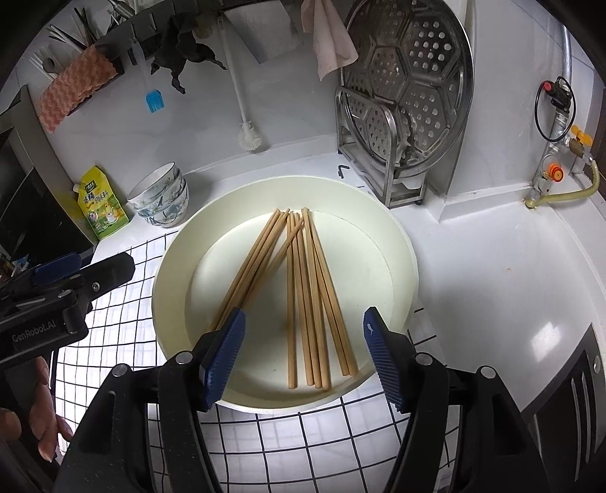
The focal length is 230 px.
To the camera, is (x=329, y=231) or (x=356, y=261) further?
(x=329, y=231)

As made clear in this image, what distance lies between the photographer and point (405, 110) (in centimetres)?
23.4

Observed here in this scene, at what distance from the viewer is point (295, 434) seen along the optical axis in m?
0.191

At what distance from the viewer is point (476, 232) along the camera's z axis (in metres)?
0.310

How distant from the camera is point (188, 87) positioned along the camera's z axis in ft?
1.011

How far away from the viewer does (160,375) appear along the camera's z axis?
0.207ft

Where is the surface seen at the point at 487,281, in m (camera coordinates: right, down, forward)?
(0.263, 0.033, 0.257)

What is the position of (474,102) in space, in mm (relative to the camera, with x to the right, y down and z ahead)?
(223, -205, 190)

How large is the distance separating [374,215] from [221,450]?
0.334 m

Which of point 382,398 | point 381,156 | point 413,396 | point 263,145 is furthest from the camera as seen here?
point 263,145

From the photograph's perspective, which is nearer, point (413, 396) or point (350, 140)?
point (413, 396)

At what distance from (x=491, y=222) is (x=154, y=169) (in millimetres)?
696

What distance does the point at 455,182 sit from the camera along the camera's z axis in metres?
0.291

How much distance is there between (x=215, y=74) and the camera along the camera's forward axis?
305mm

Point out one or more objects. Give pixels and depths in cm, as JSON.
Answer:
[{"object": "white counter", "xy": [492, 284], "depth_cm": 25.3}]

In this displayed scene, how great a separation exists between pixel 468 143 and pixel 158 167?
1.921ft

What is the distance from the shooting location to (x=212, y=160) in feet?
1.469

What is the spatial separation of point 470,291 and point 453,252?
0.220 ft
